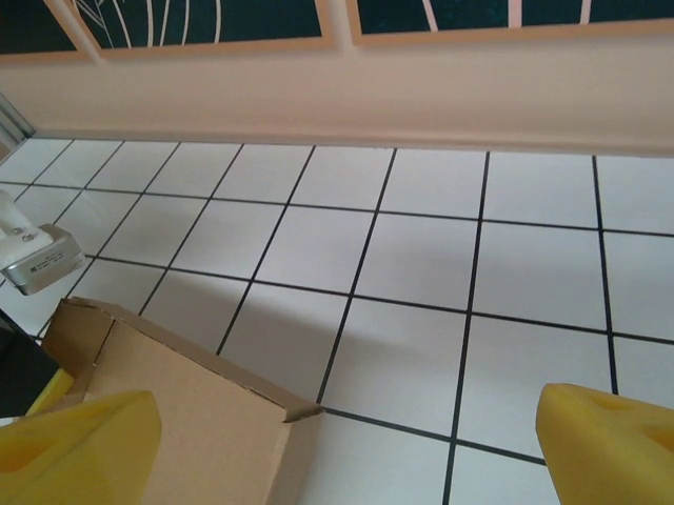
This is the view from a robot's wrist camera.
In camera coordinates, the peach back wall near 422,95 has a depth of 44.6 cm.
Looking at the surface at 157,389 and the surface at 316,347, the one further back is the surface at 316,347.
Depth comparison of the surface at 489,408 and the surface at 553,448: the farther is the surface at 489,408.
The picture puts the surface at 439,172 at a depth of 43.7 cm.
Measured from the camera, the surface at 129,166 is 55.7 cm away.
